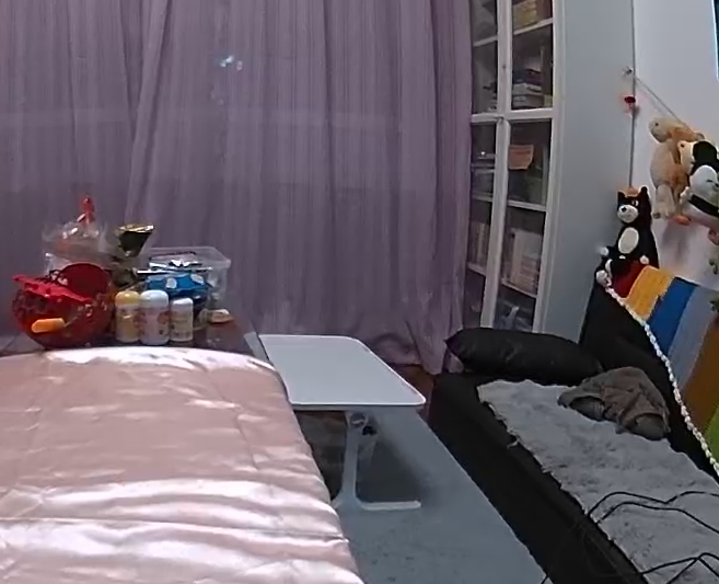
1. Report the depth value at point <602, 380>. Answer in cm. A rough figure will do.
That's 177 cm.
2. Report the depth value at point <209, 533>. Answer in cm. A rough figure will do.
That's 62 cm.
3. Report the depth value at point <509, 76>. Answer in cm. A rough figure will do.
That's 241 cm.
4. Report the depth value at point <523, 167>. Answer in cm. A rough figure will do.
That's 232 cm.
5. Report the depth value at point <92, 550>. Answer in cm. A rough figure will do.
That's 56 cm.
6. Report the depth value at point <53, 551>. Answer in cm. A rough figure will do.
That's 55 cm.
